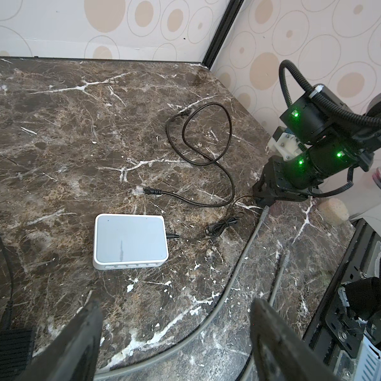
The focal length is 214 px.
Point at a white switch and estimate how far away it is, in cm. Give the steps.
Pixel: (130, 240)
Endpoints: (94, 241), (166, 241)
Size in the image = 166 - 94 = 72 px
Real size ≈ 10.3 cm
Depth = focal length × real size / size in the image = 214 × 10.3 / 72 = 30.6 cm
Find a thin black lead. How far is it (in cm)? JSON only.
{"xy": [217, 227], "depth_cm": 40.3}
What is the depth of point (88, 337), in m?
0.08
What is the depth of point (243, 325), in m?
0.33
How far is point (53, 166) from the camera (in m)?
0.34
